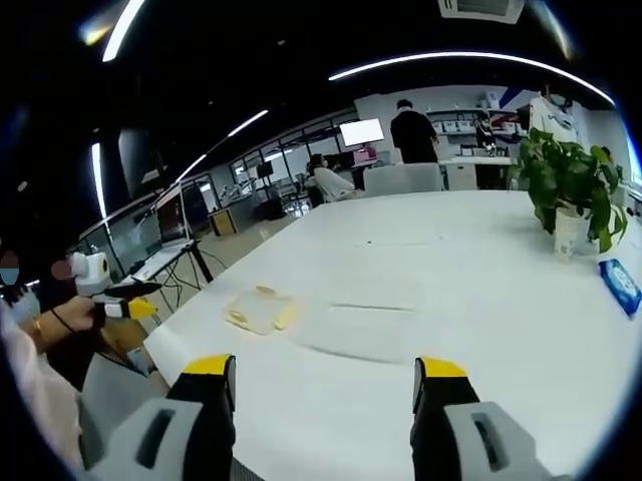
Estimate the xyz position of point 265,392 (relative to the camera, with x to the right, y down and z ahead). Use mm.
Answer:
(-84, 195, 255)

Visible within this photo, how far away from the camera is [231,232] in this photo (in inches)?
186.69

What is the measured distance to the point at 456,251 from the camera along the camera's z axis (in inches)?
17.11

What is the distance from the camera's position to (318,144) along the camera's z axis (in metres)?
5.191

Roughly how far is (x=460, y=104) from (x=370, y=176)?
446.7cm

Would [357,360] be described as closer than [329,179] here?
Yes

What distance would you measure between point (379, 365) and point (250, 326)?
273mm

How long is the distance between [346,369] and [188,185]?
6.279 m

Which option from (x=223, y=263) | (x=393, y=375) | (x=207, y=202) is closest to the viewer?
(x=393, y=375)

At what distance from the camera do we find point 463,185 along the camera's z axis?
7.084ft

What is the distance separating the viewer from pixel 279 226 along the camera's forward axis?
4.209 meters

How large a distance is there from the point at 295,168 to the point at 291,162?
0.218m

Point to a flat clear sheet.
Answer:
[361, 332]

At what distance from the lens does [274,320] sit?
0.403 meters

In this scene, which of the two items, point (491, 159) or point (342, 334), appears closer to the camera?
point (342, 334)

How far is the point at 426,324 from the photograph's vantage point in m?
0.289

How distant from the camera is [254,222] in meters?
5.075

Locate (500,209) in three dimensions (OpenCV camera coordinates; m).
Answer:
(0.646, -0.178, 0.556)
